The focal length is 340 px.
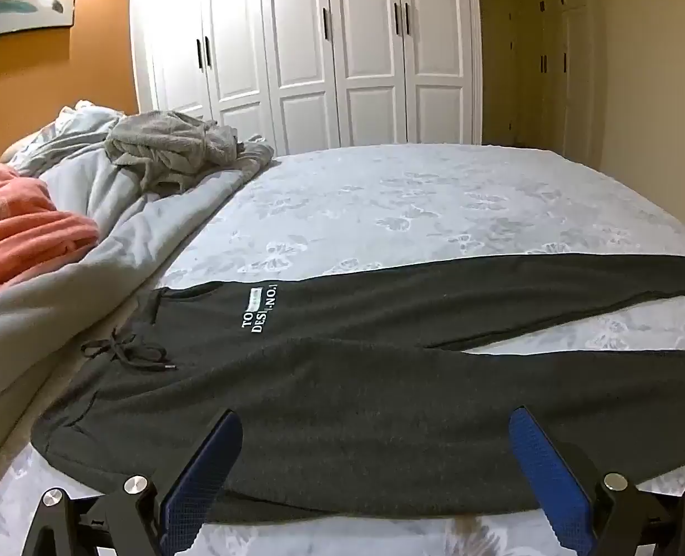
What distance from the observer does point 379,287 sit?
16.86 inches

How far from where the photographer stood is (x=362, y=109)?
189.4cm

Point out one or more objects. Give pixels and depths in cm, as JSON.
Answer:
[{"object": "butterfly-print sheet", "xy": [431, 198], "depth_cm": 72.9}, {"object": "grey garment", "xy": [176, 150], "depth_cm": 96.6}]

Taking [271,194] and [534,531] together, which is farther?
[271,194]

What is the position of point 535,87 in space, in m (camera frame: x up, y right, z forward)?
(2.186, 2.025, 2.908)

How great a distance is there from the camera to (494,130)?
3493 mm

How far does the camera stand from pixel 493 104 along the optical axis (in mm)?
3332

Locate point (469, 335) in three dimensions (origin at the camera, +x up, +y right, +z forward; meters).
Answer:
(-0.056, 0.126, 0.320)

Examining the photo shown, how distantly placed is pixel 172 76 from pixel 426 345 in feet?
8.01

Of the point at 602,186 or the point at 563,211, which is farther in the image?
the point at 602,186

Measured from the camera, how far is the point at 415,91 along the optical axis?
1800 millimetres

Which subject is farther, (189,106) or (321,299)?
(189,106)

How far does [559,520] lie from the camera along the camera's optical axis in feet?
0.18

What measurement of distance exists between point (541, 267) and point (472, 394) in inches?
10.38

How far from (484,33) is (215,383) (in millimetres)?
4246

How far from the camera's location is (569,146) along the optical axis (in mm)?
2541

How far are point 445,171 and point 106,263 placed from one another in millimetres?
880

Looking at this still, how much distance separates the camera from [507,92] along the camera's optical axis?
3.23 meters
